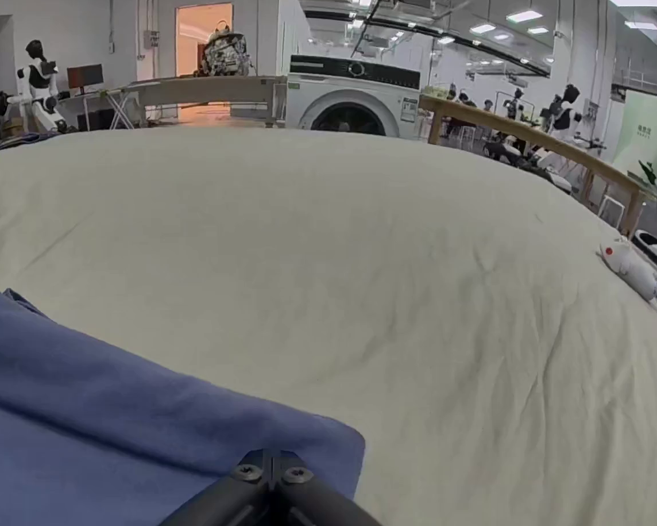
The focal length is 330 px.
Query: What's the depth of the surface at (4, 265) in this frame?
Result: About 20.3 cm
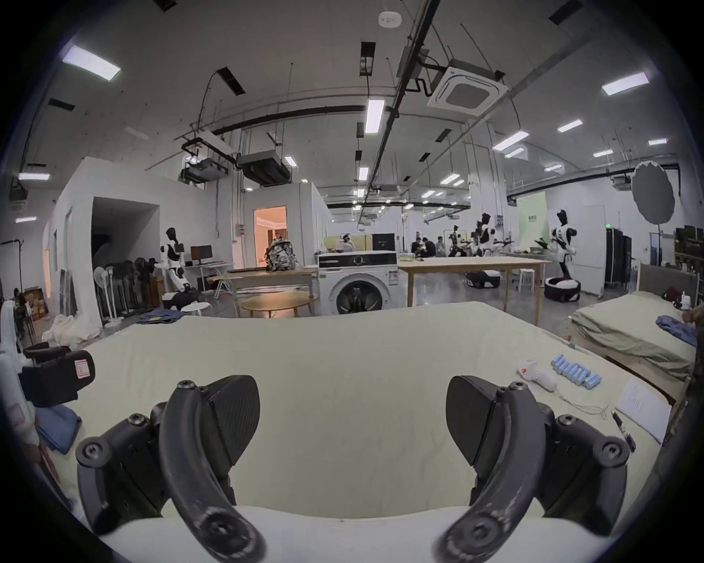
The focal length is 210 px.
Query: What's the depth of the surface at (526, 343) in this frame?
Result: About 52.2 cm
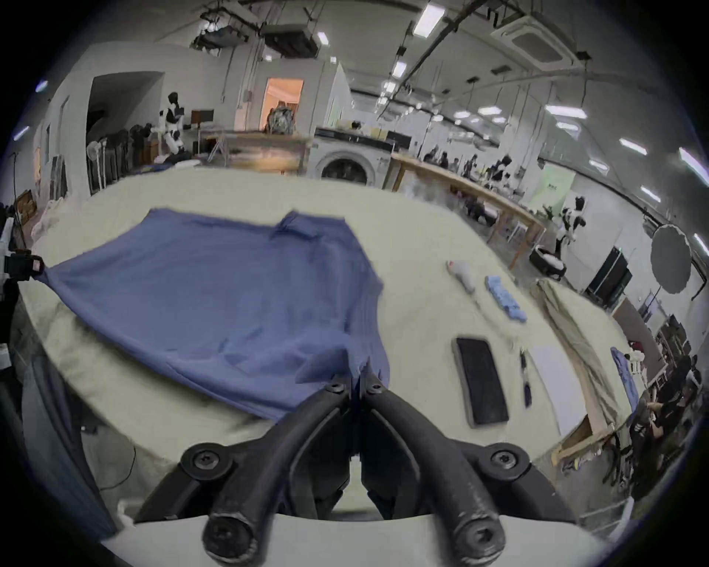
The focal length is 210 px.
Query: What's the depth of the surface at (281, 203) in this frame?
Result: About 63.2 cm
